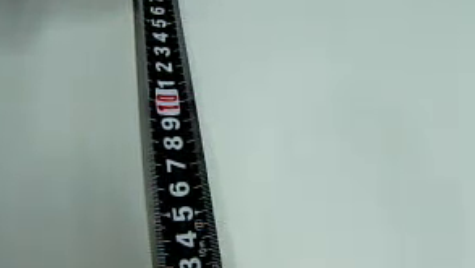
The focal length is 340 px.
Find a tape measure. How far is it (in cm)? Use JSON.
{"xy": [187, 254], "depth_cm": 11.5}
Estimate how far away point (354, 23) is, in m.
0.17
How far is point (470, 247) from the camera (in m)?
0.12
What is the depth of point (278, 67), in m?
0.16
